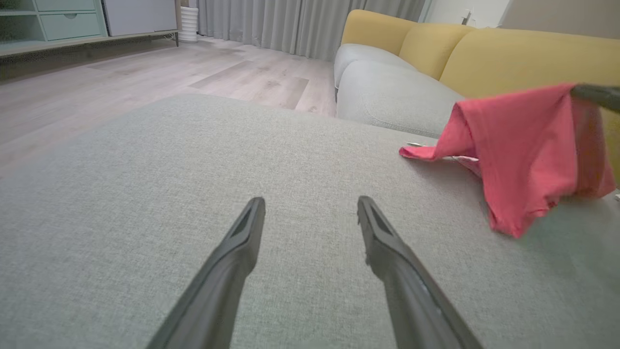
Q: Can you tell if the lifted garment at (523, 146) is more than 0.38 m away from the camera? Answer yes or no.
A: No.
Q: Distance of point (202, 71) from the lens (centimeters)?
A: 186.4 cm.
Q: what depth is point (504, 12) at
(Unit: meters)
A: 1.419 m.
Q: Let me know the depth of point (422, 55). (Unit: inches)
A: 71.2 in.
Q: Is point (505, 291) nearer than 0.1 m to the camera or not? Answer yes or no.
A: No.
